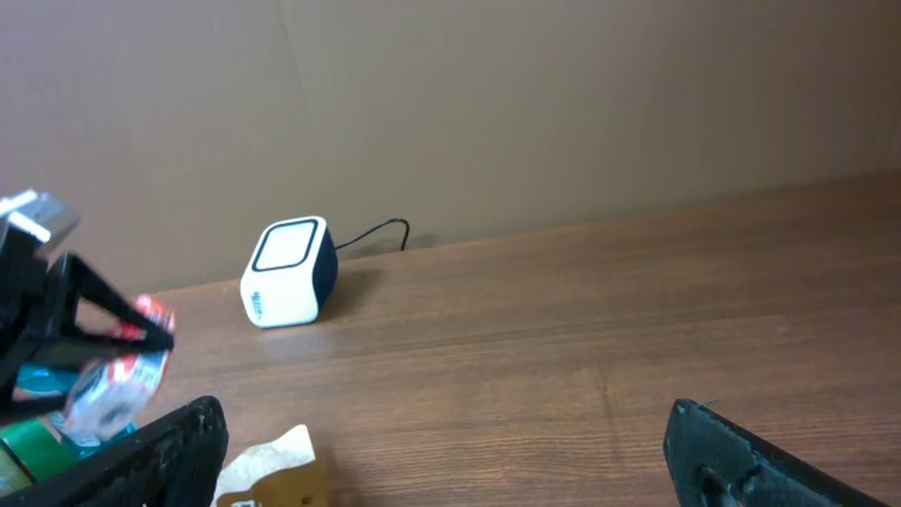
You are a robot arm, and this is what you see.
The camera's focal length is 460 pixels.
* **fingertip distance (the white cube-shaped scanner seen at (289, 276)) (m):** 0.44
